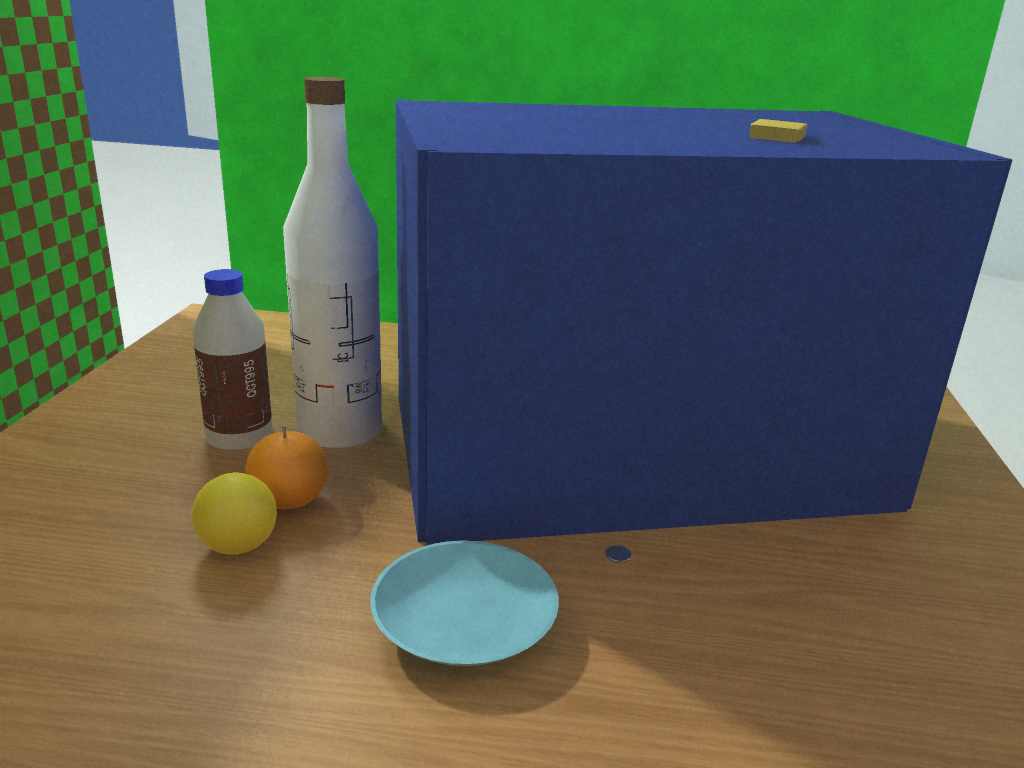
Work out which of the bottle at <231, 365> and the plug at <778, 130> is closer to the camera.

plug

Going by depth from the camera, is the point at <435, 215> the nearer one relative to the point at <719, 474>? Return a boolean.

True

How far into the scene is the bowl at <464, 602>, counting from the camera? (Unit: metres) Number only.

0.555

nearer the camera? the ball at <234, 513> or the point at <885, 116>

ball at <234, 513>

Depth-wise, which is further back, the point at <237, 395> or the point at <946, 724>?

point at <237, 395>

